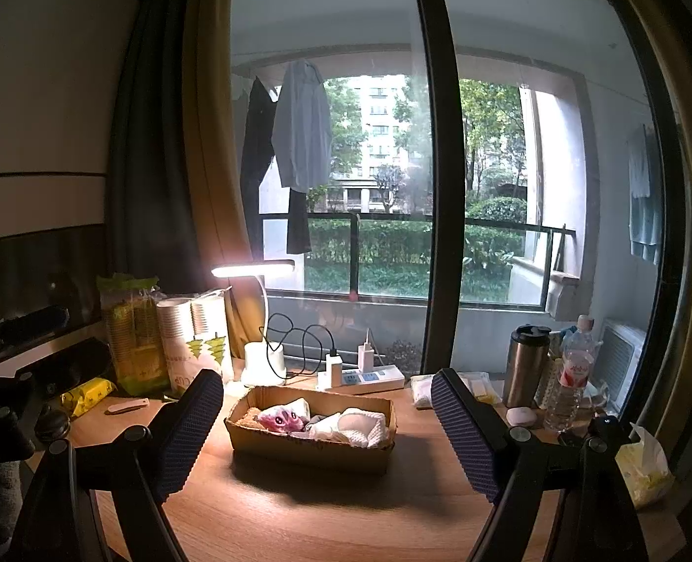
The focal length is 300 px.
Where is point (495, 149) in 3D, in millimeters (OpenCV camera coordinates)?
(411, -355, 700)

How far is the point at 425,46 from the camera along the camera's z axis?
0.605 m

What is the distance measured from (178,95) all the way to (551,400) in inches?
40.89

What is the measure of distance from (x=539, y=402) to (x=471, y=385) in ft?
0.538

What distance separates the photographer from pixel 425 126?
69.0 centimetres

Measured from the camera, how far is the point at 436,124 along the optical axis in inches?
24.87

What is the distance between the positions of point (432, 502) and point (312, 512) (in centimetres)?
16.6

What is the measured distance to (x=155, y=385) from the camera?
1.773 feet

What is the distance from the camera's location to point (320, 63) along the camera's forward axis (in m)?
0.677

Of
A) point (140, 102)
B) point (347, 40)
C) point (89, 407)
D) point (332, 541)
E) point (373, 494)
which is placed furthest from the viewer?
point (347, 40)

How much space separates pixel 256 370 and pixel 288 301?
0.230 m

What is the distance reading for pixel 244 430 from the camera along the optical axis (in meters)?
0.397

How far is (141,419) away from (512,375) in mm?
745

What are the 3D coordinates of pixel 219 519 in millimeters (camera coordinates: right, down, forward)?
(-160, 313, 280)

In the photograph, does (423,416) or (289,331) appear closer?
(423,416)

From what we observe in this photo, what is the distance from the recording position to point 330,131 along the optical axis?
722 mm

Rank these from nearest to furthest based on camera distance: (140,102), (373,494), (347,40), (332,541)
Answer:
(332,541), (373,494), (140,102), (347,40)

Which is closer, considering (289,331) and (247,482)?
(247,482)

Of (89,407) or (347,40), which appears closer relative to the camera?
(89,407)

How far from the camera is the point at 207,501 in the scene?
0.306 m

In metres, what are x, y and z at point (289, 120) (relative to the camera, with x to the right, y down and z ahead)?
(-0.141, -0.419, 0.701)

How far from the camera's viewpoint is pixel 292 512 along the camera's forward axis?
0.314m

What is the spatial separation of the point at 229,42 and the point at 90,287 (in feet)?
2.291
